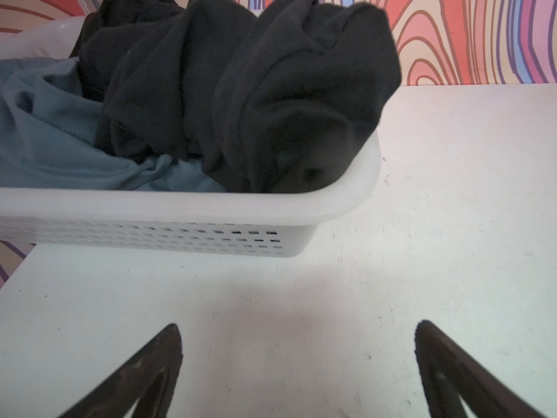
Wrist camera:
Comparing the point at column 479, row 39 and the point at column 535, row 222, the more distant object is the point at column 479, row 39.
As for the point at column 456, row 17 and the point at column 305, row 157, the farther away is the point at column 456, row 17.
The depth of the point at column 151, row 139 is 5.1 inches.
